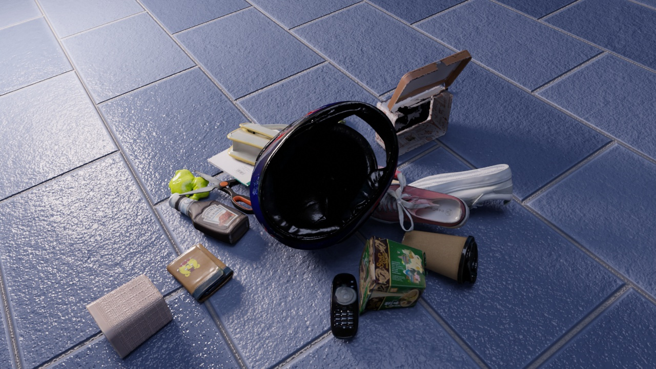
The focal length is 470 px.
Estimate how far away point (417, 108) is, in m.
1.037
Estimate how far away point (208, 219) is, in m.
1.015
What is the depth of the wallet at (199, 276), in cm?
94.6
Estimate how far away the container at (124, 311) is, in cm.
85.8
